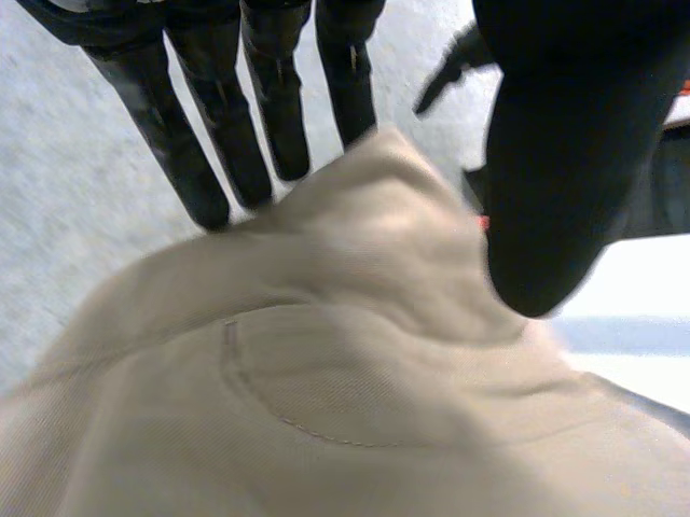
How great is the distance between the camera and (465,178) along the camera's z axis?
161.3 cm

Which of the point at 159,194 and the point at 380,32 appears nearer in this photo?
the point at 159,194

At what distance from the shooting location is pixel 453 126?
156.7 cm

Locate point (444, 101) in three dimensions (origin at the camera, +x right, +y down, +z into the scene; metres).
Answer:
(0.356, -0.580, 1.523)

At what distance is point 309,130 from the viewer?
941 millimetres

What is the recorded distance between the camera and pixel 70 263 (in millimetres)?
549

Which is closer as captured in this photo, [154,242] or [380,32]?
[154,242]

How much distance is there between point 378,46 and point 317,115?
0.398m

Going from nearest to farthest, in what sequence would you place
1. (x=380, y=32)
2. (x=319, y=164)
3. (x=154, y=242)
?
(x=154, y=242), (x=319, y=164), (x=380, y=32)

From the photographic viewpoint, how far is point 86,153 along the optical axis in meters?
0.575

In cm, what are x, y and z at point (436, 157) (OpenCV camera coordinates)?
(30.5, -35.5, 143.5)

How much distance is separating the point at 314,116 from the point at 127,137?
44.5 cm

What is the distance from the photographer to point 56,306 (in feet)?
1.743

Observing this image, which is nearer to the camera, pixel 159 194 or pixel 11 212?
pixel 11 212

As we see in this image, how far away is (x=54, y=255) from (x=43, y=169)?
0.110 meters

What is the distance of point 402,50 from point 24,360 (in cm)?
125.4

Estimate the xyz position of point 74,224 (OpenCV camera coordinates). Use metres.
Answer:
(-0.359, -0.050, 0.556)

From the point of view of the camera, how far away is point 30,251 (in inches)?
20.26

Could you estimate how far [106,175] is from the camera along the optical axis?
0.593 metres

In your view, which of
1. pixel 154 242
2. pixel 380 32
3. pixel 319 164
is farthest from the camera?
pixel 380 32

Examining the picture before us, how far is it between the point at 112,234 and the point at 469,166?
4.447 feet

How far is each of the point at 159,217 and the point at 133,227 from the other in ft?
0.147

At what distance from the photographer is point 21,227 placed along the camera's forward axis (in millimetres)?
509
